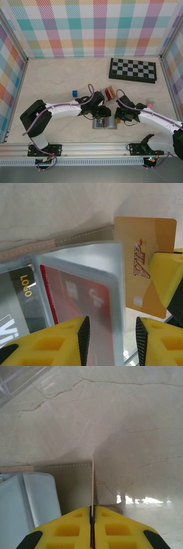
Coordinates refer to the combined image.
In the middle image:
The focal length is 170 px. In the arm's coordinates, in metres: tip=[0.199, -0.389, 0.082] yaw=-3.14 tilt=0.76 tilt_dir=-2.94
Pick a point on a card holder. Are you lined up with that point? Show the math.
Card holder: at (78, 236)
Spot straight below the gripper: (72, 297)
Error right in the image: about 0.021 m
Error up in the image: about 0.038 m
Image right, in the arm's axes = (cos(yaw), sin(yaw)) = (cos(-3.14), sin(-3.14)) = (-1.000, -0.002)
Image up, in the arm's axes = (-sin(yaw), cos(yaw)) = (0.002, -1.000)
Move = error right * image right + error up * image up = 0.021 * (-1.000, -0.002) + 0.038 * (0.002, -1.000) = (-0.021, -0.038) m
Goal = tip + move = (0.199, -0.389) + (-0.021, -0.038) = (0.178, -0.427) m
Distance to move = sqrt((-0.021)^2 + (-0.038)^2) = 0.043 m
Lined up (within 0.02 m)? 0.043 >= 0.02, so no
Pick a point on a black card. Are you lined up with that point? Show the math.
Black card: at (3, 299)
Spot straight below the gripper: (72, 297)
Error right in the image: about -0.038 m
Error up in the image: about 0.006 m
Image right, in the arm's axes = (cos(yaw), sin(yaw)) = (cos(-3.14), sin(-3.14)) = (-1.000, -0.002)
Image up, in the arm's axes = (-sin(yaw), cos(yaw)) = (0.002, -1.000)
Move = error right * image right + error up * image up = -0.038 * (-1.000, -0.002) + 0.006 * (0.002, -1.000) = (0.038, -0.006) m
Goal = tip + move = (0.199, -0.389) + (0.038, -0.006) = (0.237, -0.395) m
Distance to move = sqrt(0.038^2 + (-0.006)^2) = 0.038 m
Lined up (within 0.02 m)? 0.038 >= 0.02, so no
